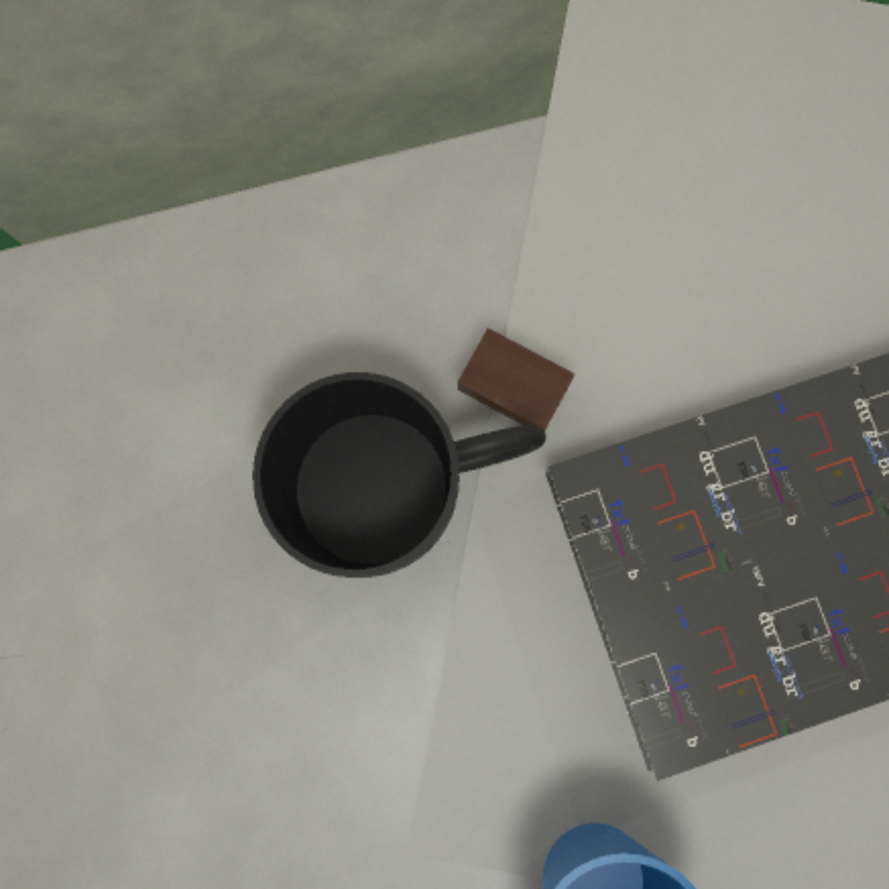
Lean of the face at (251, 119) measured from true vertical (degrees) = 0
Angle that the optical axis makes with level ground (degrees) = 82
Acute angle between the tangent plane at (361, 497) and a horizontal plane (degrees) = 0
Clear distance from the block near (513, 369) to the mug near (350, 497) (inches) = 0.4
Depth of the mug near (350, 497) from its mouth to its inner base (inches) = 2.8
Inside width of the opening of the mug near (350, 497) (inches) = 3.2
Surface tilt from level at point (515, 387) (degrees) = 0
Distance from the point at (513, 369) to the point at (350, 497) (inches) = 4.0
